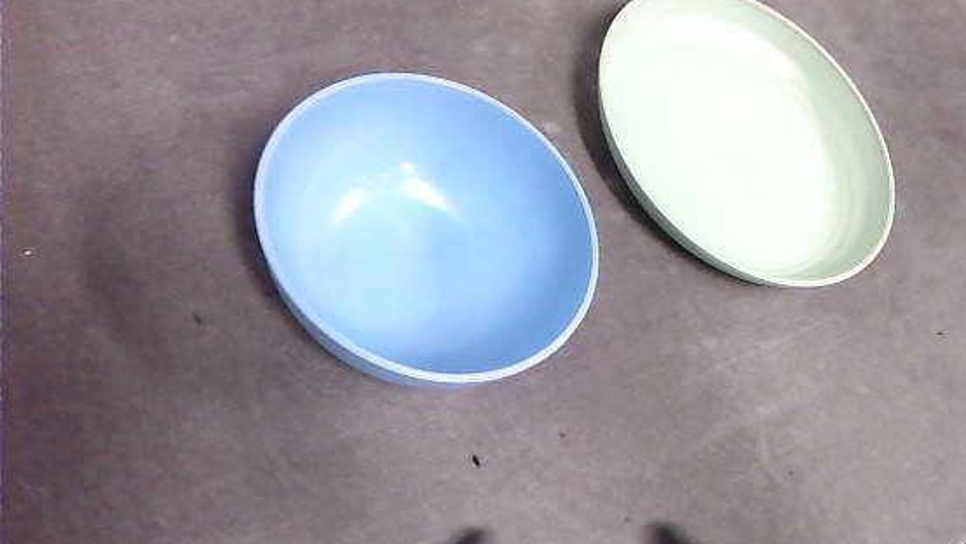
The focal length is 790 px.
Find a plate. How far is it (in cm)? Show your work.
Location: (745, 131)
Endpoints: (613, 20), (875, 258)
Span in the image = √((875 - 613)² + (258 - 20)²) = 354 px
True span ≈ 20.1 cm
Distance = focal length × true span / span in the image = 790 × 20.1 / 354 = 44.9 cm
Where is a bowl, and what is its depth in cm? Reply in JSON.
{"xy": [428, 225], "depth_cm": 35.7}
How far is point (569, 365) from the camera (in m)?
0.38
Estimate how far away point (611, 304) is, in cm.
40.0
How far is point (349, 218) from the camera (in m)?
0.34
